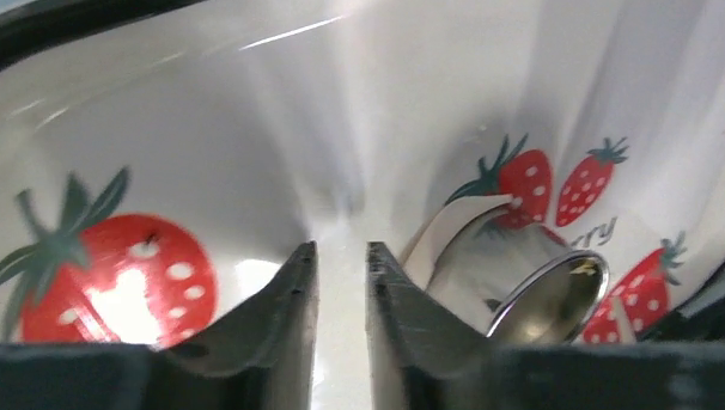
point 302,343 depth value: 92 millimetres
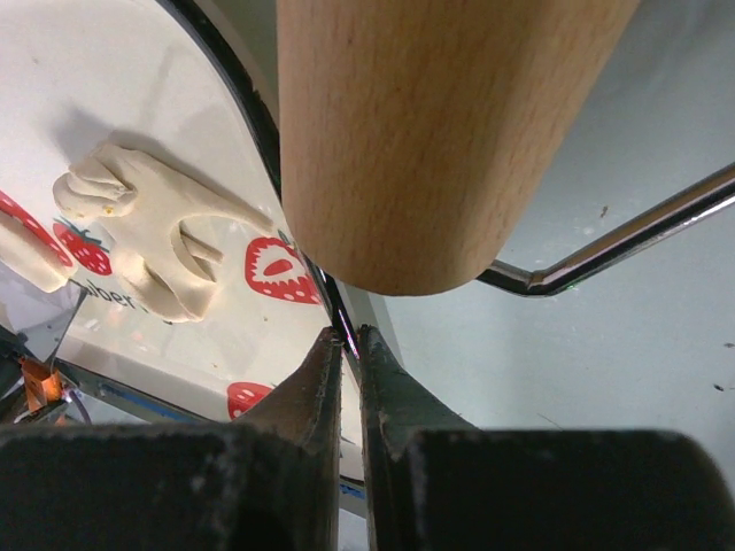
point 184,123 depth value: 125 millimetres
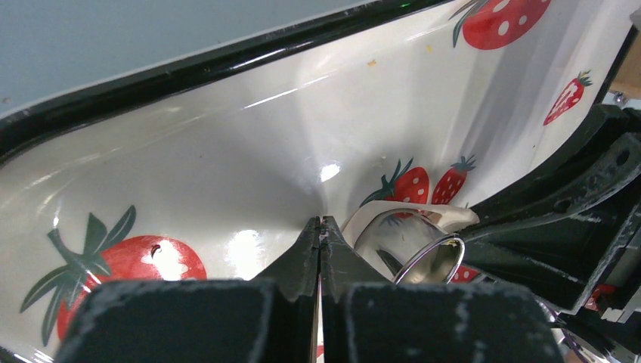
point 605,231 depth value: 155 millimetres
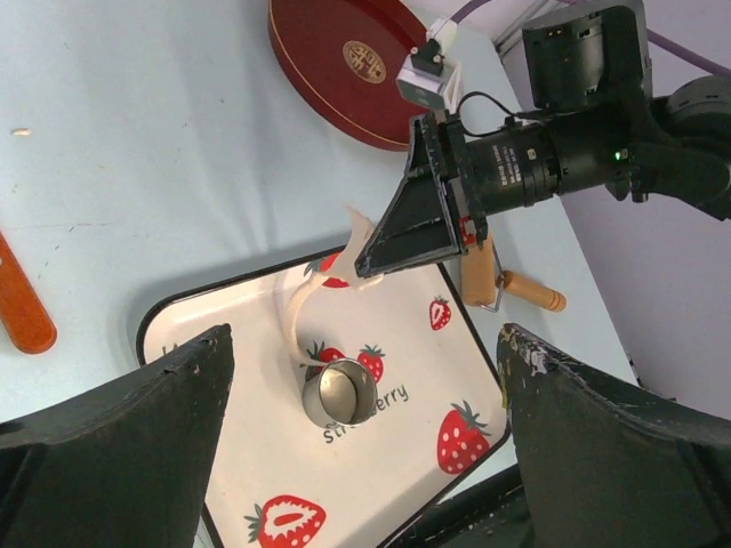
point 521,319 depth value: 655 millimetres
